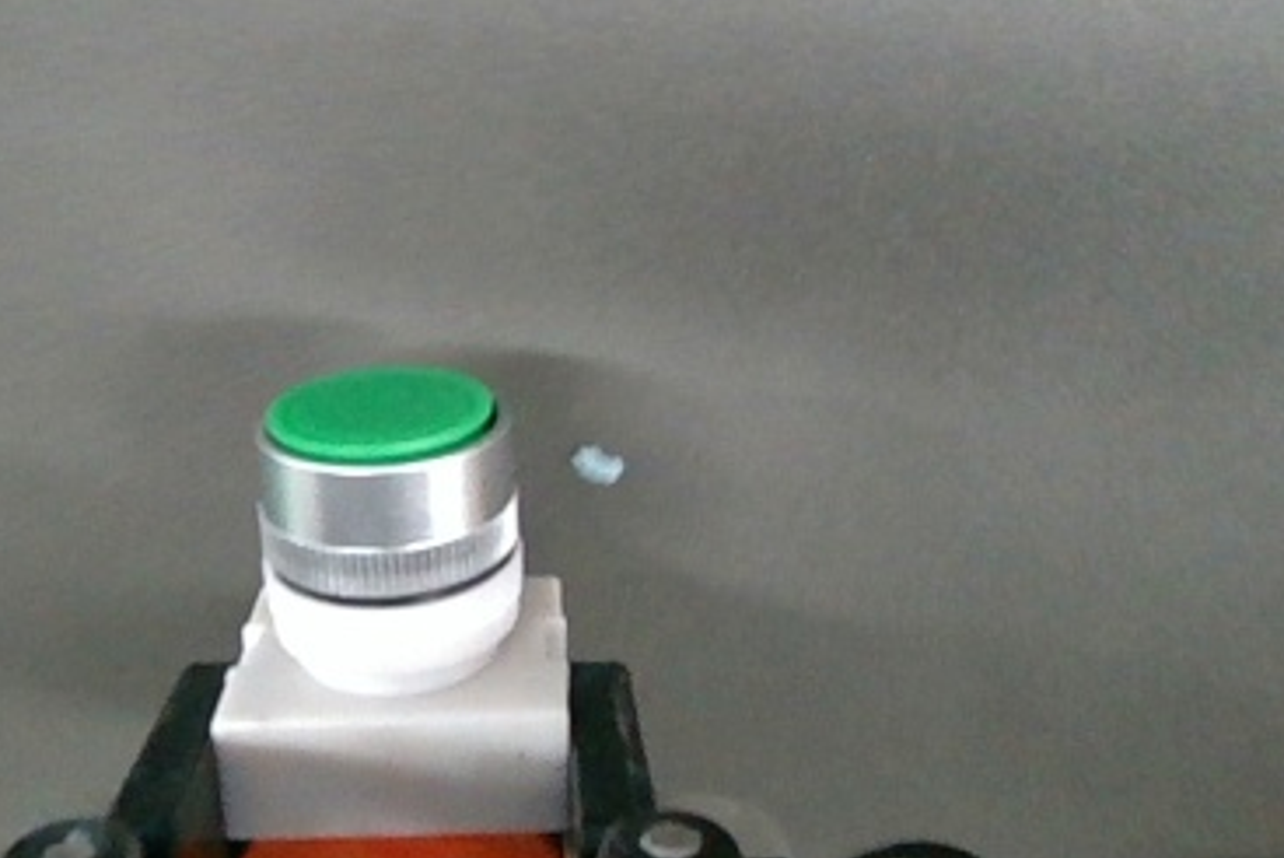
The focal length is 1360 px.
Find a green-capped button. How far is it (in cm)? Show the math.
Position in the image: (379, 414)
Edges: (267, 414), (495, 414)
Size in pixels = 495 - 267 = 228 px
True size ~ 2.3 cm
Distance from the camera = focal length * true size / size in pixels = 1360 * 2.3 / 228 = 13.7 cm
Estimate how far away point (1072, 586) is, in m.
0.182
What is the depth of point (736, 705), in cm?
19.0
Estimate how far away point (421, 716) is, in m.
0.136
